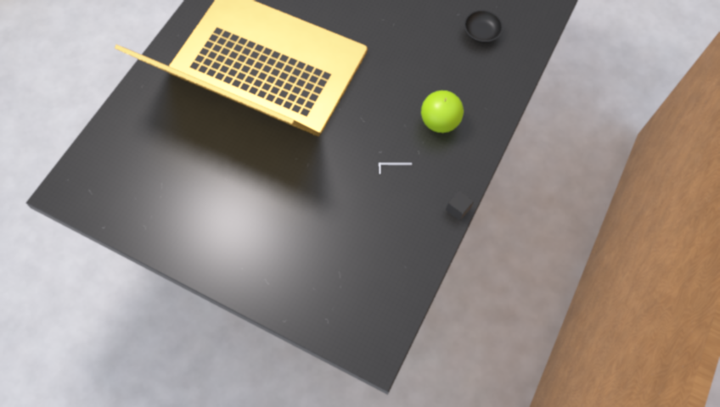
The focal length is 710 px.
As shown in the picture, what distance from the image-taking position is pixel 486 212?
2025 mm

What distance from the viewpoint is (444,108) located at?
4.369 feet

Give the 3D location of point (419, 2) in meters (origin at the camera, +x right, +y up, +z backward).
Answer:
(0.127, 0.433, -1.522)

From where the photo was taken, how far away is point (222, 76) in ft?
4.637

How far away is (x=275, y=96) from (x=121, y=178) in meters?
0.332

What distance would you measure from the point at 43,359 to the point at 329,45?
110.1 centimetres

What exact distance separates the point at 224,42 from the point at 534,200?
3.391 ft

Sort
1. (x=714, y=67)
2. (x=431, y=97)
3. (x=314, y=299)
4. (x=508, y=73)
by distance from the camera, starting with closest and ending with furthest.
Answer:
(x=314, y=299)
(x=431, y=97)
(x=508, y=73)
(x=714, y=67)

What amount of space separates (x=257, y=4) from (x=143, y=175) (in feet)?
1.445

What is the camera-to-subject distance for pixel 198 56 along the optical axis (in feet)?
4.695

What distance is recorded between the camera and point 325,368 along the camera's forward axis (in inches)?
72.08

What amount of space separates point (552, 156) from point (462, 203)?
90.8 centimetres

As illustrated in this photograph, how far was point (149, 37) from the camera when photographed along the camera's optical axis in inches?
87.78

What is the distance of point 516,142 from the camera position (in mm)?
2122

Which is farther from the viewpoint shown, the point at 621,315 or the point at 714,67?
the point at 714,67

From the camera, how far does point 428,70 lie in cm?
145.2

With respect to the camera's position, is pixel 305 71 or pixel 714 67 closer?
pixel 305 71

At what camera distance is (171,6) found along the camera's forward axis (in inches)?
89.84

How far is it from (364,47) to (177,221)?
51.9 centimetres

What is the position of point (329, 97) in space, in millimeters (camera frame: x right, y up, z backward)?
(-60, 209, -1403)

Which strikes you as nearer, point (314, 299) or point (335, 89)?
point (314, 299)

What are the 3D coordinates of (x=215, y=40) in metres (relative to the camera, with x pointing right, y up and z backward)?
(-0.296, 0.334, -1.448)

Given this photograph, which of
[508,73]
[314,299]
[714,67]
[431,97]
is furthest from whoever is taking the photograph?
[714,67]
